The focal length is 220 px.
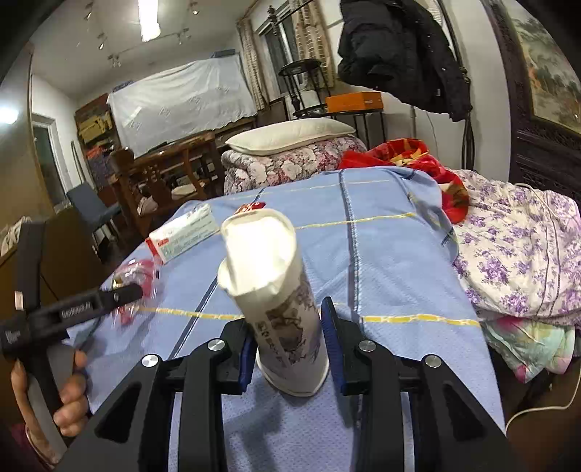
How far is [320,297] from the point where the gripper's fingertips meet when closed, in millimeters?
36

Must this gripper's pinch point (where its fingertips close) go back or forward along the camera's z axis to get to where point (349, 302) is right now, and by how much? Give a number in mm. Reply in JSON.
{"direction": "forward", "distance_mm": 21}

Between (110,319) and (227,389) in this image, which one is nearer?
(227,389)

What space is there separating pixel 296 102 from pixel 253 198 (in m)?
1.736

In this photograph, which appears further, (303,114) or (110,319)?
(303,114)

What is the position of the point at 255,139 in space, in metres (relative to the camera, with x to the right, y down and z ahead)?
(-0.187, -0.544, 1.027)

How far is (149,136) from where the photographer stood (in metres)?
2.233

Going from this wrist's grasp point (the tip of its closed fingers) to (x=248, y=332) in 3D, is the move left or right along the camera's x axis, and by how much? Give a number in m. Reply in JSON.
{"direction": "left", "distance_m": 0.019}

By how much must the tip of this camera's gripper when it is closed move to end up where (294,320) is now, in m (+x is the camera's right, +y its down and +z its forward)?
(0.000, -0.007, -0.042)

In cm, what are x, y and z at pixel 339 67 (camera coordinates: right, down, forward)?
(19.0, -71.8, 66.3)

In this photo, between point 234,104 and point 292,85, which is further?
point 234,104

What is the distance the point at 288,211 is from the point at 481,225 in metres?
0.587

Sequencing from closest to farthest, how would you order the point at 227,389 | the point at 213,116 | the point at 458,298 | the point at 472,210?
the point at 227,389
the point at 458,298
the point at 472,210
the point at 213,116

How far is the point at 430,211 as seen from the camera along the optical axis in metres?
0.379

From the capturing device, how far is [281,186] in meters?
0.456

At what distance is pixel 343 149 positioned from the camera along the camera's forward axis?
1141 mm

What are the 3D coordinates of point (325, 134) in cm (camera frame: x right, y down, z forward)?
(18.3, -62.7, 112.3)

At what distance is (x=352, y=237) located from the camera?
0.765 feet

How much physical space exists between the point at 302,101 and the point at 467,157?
1603 mm

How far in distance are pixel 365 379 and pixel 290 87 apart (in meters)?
2.092

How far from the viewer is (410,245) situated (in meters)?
0.198

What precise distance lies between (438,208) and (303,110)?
148.2cm

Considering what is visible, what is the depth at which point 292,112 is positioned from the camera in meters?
2.206

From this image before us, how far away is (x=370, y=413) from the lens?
45mm

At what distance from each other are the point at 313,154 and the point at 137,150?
2.561 meters

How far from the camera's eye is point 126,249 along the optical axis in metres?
1.810

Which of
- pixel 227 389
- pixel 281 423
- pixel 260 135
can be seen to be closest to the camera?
pixel 227 389
